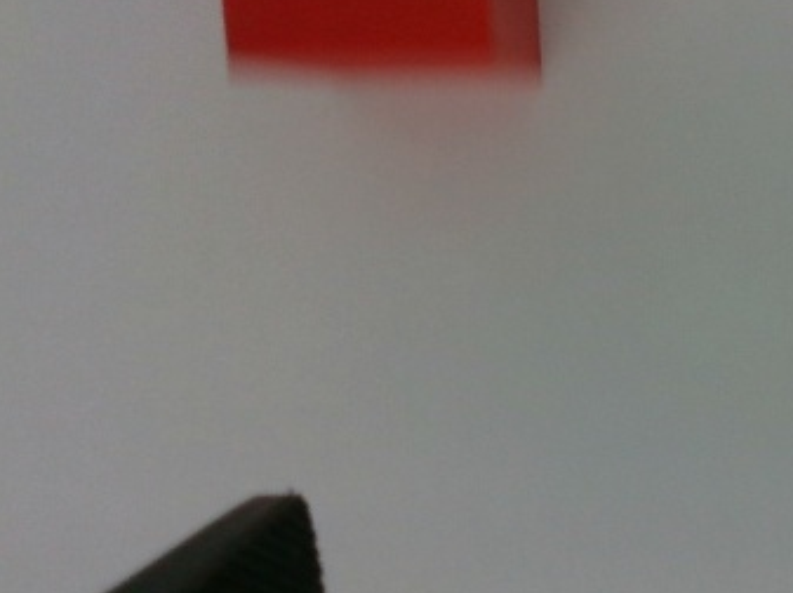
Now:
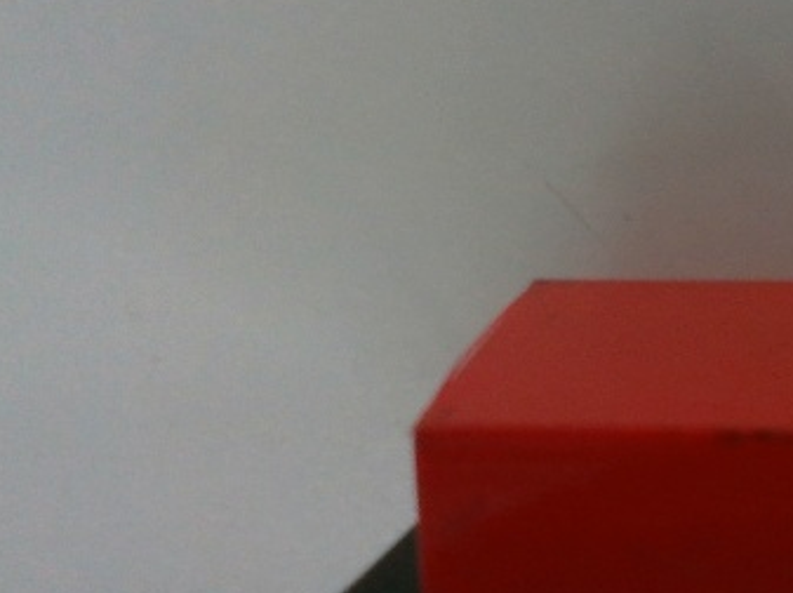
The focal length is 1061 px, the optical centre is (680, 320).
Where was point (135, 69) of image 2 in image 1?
out of view
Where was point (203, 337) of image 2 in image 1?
out of view
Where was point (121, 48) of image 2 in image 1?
out of view
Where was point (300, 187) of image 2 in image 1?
out of view
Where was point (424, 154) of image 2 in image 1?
out of view
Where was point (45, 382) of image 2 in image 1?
out of view
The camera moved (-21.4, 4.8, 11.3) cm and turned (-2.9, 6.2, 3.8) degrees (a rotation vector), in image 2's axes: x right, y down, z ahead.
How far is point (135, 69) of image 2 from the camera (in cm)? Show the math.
Same point in image 1: out of view, so can't triangulate
Estimated depth: about 12.5 cm
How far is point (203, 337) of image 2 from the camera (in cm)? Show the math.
Same point in image 1: out of view, so can't triangulate
Estimated depth: about 13.2 cm
